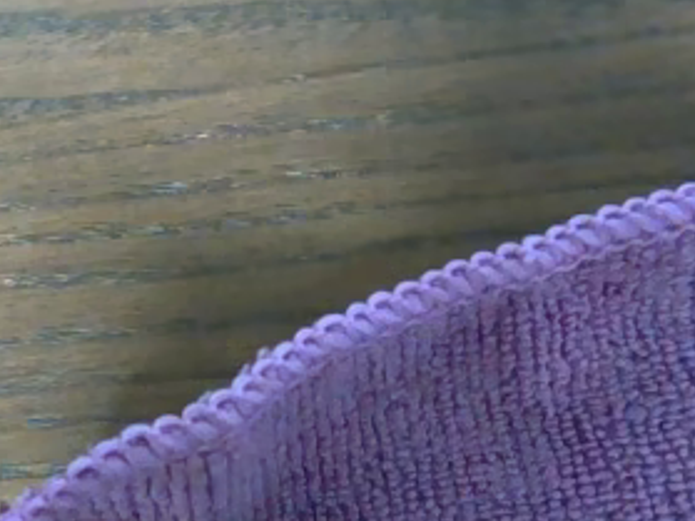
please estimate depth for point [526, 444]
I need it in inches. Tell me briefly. Point [526, 444] lies at roughly 3.8 inches from the camera.
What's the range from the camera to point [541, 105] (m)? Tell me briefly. Point [541, 105] has a depth from the camera of 0.106 metres.
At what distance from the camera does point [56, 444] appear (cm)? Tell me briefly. The camera sees point [56, 444] at a depth of 10.1 centimetres.
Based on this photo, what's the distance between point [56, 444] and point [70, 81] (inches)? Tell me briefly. The direct distance between point [56, 444] and point [70, 81] works out to 2.0 inches.
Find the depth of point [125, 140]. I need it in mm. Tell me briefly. The distance between the lens and point [125, 140] is 109 millimetres.
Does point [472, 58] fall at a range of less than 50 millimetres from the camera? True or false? false
